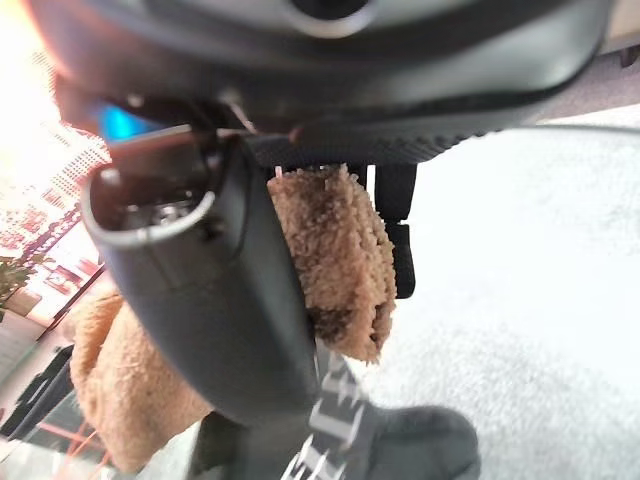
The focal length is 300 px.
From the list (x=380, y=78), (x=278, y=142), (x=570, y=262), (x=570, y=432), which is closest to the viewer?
(x=380, y=78)

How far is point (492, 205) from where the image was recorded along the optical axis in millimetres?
668

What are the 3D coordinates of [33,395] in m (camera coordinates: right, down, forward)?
(-0.764, 0.393, 0.799)

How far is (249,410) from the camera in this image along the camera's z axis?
84mm

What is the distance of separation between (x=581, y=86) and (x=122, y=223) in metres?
1.037

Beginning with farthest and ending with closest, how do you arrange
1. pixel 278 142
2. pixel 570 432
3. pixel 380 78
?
pixel 570 432 → pixel 278 142 → pixel 380 78

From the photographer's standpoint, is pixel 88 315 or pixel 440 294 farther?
pixel 440 294

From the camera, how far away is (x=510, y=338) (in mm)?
462

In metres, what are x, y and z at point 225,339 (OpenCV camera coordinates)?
(-0.021, 0.020, 0.067)

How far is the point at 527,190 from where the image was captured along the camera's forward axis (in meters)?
0.632

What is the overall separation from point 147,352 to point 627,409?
491 millimetres

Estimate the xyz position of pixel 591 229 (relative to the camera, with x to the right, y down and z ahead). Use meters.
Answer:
(0.450, -0.032, 0.496)

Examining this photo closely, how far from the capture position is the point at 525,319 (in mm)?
467

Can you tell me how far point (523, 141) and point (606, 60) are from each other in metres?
0.294

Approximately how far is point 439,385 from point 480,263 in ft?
0.822

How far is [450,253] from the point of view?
65.9cm

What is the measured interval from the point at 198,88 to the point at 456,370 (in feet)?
1.776

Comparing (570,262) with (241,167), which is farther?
(570,262)

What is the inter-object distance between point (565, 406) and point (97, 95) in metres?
0.518

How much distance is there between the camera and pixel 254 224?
0.203ft

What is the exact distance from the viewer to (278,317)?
2.88 inches

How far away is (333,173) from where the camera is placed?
0.298 feet
